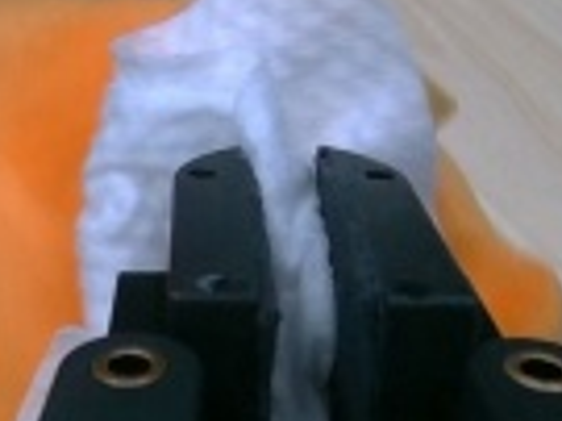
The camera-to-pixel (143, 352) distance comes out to 69 mm.
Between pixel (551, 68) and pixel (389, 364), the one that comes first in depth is pixel (389, 364).
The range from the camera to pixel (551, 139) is 261 mm.
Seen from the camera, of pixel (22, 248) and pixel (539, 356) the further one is pixel (22, 248).
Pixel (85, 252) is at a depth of 97 mm.
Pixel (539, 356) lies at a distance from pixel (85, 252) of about 48 mm.
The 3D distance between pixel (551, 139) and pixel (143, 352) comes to 213 mm.
